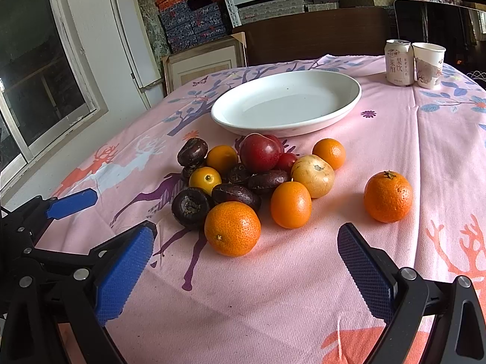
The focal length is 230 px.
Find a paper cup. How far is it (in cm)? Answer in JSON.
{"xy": [428, 65], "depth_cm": 30.5}
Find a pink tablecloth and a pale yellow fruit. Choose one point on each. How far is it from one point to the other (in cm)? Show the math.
Pink tablecloth: pixel (432, 168), depth ≈ 19.1 cm
Pale yellow fruit: pixel (314, 176), depth ≈ 20.3 cm
Difference in the image plane ≈ 14.1 cm
Depth difference = 20.3 - 19.1 = 1.2 cm
Distance = √(difference in the image plane² + depth difference²) = √(14.1² + 1.2²) = 14.2 cm
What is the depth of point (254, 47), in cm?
124.0
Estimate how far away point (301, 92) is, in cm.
43.4
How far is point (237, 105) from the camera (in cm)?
44.0
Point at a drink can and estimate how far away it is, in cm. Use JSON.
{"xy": [399, 62], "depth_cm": 34.7}
